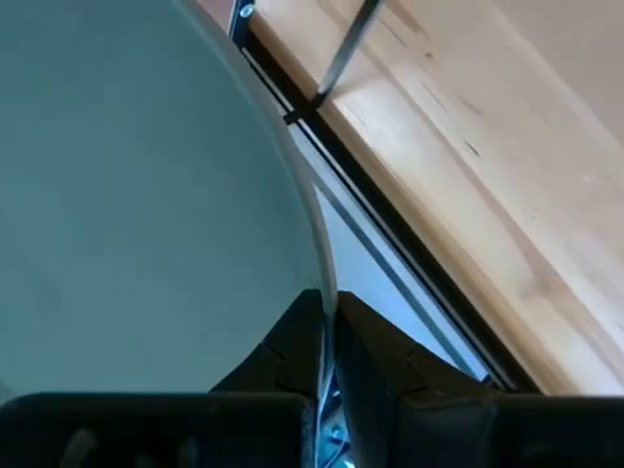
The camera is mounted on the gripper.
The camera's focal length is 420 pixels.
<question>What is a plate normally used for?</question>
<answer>A plate is normally used for holding or serving food.</answer>
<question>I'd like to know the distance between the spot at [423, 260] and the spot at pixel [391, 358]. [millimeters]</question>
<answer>approximately 344 mm</answer>
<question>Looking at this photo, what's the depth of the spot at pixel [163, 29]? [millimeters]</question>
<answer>approximately 92 mm</answer>
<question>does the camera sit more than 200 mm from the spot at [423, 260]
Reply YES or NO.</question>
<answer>YES</answer>
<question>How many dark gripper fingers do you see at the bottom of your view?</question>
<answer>Two gripper fingers.</answer>
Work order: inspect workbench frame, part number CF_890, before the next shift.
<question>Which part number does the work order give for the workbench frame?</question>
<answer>The work order gives the part number CF_890.</answer>
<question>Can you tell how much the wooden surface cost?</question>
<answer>No, I can't tell its price from the photo.</answer>
